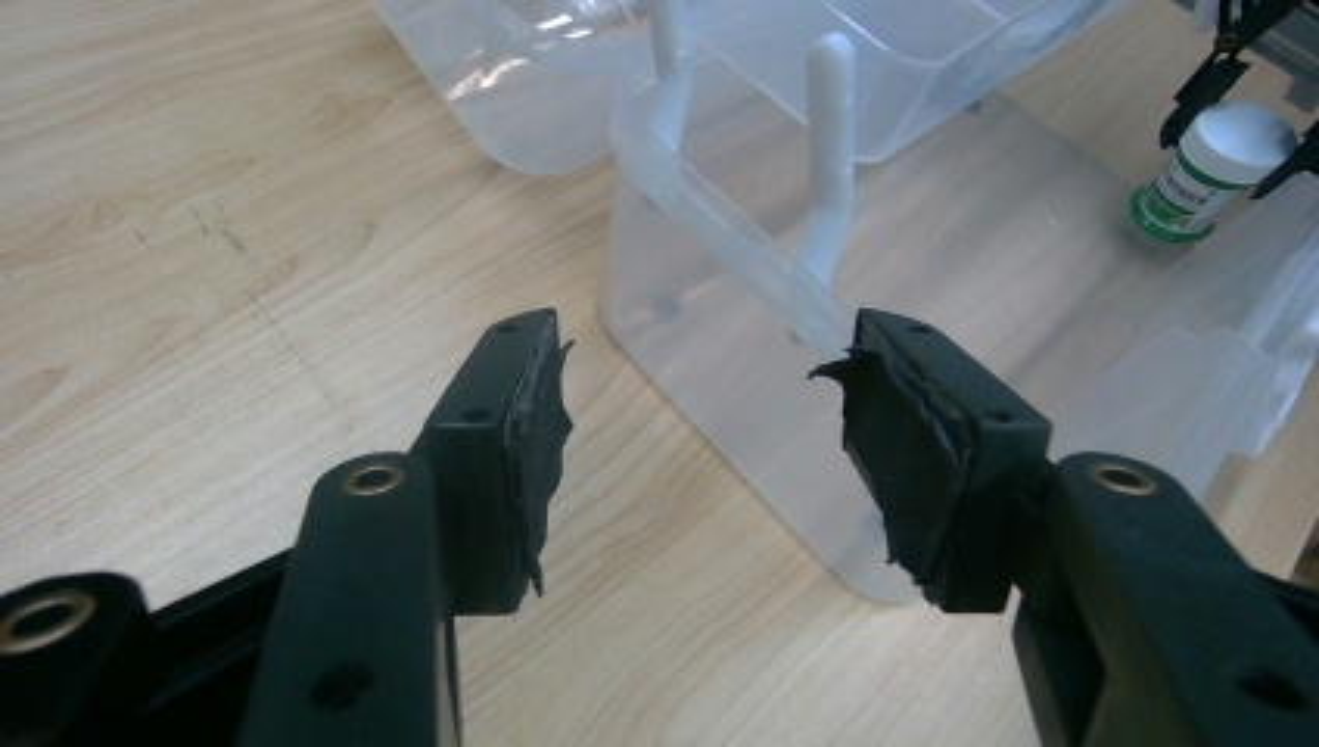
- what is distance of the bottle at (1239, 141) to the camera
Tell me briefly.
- The bottle at (1239, 141) sits about 30.4 centimeters away.
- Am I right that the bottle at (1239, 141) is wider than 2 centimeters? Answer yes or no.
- Yes.
